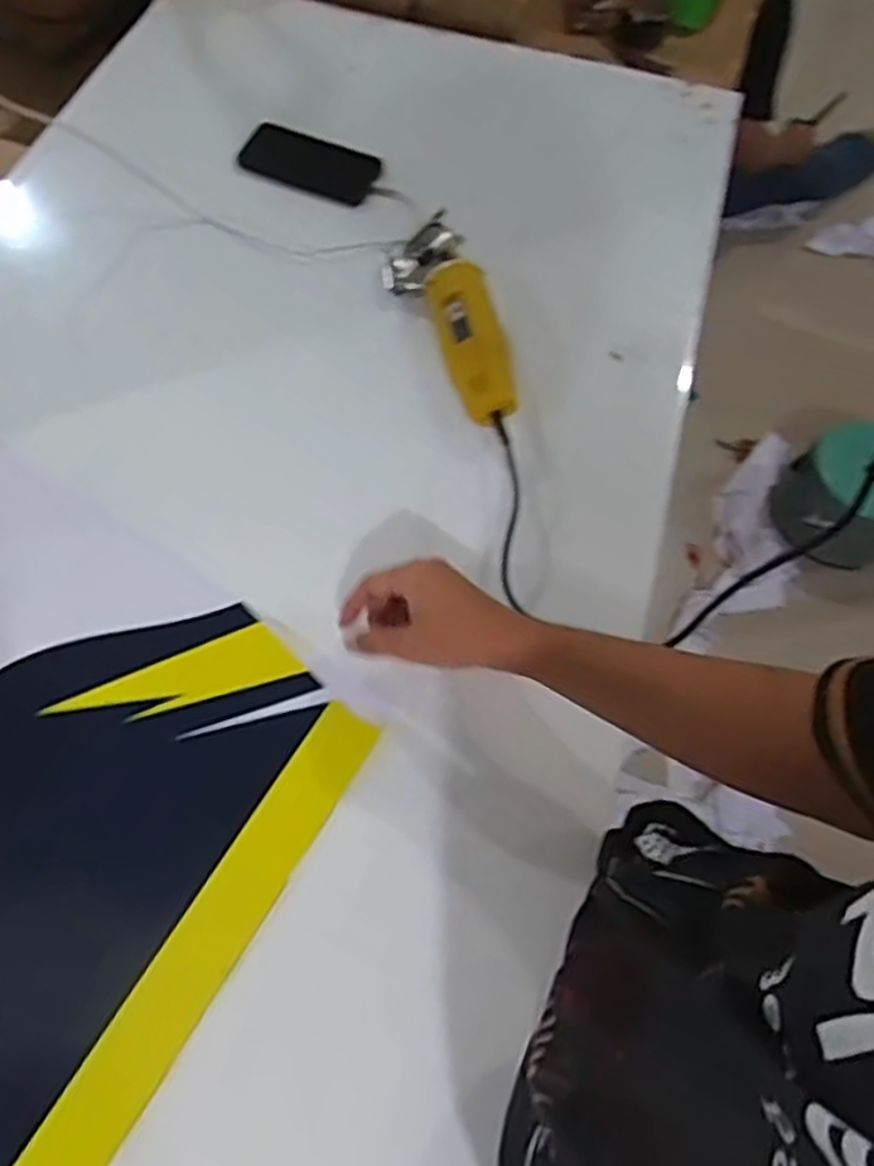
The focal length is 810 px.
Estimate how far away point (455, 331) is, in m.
0.791
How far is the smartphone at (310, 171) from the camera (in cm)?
97.3
